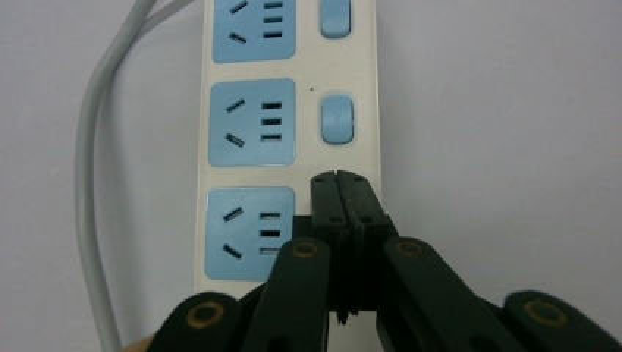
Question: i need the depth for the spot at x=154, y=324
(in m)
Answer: 0.149 metres

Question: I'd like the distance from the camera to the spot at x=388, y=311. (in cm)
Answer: 7.2 centimetres

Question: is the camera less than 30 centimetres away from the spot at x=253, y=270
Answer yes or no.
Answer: yes

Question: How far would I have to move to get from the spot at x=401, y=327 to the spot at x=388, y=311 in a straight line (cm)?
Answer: 0.6 centimetres

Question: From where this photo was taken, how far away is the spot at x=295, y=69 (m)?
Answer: 0.123 metres

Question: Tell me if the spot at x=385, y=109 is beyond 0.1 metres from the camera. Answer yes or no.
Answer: yes

